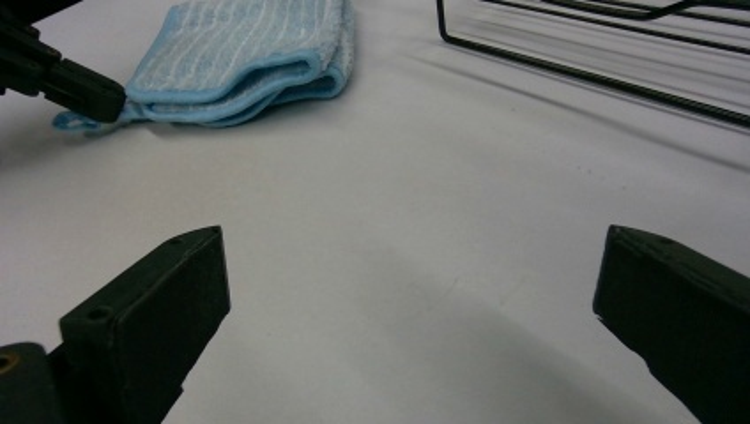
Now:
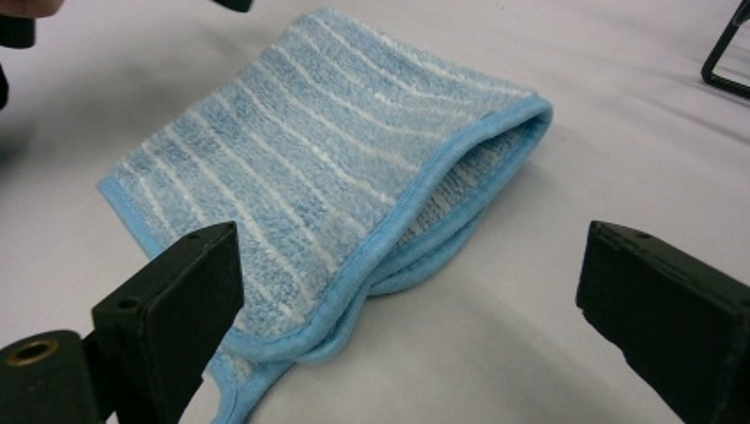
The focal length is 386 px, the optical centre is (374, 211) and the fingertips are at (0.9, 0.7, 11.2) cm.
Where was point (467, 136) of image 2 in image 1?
[251, 63]
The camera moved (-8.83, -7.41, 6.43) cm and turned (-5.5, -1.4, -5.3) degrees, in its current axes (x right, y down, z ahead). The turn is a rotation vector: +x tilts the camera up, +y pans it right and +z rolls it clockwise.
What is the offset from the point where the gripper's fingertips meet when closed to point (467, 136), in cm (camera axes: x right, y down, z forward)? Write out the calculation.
In image 1: (251, 63)
Lens distortion: small
Corrected for the turn = (251, 63) rotated by (5.5, 1.4, 5.3) degrees = (273, 9)
Parallax in x = 273 − 467 = -194 px
Pixels from centre = 273 − 374 = -101 px
Depth = (focal length × move right − pixels from centre × move ahead) / parallax = (386 × (-8.83) − (-101) × 6.43) / (-194) = (-3408.38 − (-649.43)) / (-194) = -2758.95 / (-194) = 14.2 cm
Right of the camera = (x − centre x) × depth / focal length = (467 − 374) × 14.2 / 386 = 3.4 cm
Down from the camera = (y − centre y) × depth / focal length = (136 − 211) × 14.2 / 386 = -2.8 cm
From the fingertips = (right, down, depth) − fingertips = (3.4, -2.8, 14.2) − (0.9, 0.7, 11.2) = (2.5, -3.5, 3.0) cm
Would the fingertips close on that exact spot? no
